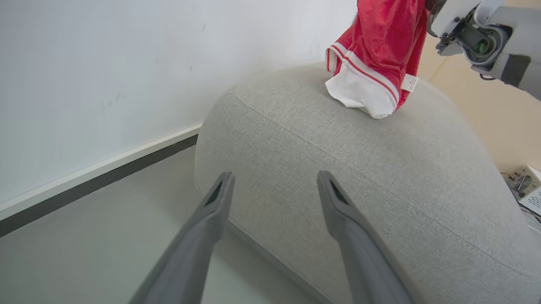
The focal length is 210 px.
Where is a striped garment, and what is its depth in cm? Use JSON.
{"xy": [372, 50], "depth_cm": 28.8}
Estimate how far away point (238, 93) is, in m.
0.337
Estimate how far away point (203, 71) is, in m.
0.559
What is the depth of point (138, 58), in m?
0.402
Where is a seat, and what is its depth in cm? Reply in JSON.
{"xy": [338, 139], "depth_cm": 29.0}
